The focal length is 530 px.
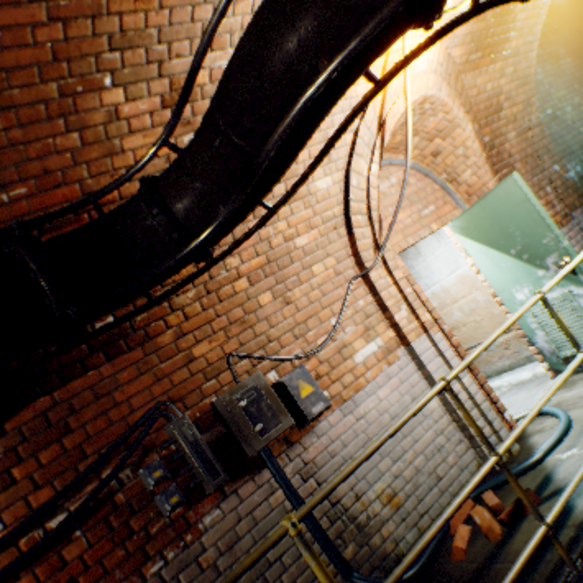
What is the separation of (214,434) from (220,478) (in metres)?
0.37

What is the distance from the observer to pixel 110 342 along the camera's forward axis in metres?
3.39

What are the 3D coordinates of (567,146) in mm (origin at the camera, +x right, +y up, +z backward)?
(3979, 2036, -7864)

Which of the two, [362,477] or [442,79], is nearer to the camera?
[362,477]

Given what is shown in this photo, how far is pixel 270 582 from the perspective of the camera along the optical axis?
3.40 metres

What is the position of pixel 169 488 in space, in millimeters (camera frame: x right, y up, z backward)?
(-776, -1269, -3241)

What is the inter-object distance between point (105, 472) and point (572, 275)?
14.8 ft

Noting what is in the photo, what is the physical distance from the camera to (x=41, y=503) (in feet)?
9.72

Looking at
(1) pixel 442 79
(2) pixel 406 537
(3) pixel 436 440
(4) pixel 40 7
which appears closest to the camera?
(4) pixel 40 7

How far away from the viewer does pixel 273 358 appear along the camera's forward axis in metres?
4.01

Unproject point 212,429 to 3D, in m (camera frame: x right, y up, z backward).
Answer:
(-0.56, -0.99, -3.64)

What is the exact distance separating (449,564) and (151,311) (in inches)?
108

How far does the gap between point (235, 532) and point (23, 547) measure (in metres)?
1.30

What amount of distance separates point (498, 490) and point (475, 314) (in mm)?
2909

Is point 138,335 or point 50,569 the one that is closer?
point 50,569

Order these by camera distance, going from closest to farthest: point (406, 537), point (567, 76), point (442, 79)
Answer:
point (406, 537)
point (442, 79)
point (567, 76)

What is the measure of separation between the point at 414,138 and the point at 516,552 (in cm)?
427

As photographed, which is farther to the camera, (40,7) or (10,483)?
(10,483)

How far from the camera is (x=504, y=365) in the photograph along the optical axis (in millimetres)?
6692

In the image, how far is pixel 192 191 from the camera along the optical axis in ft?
8.74

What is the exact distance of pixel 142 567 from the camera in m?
3.09

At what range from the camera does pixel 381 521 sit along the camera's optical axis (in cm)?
396

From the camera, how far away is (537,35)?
672 centimetres
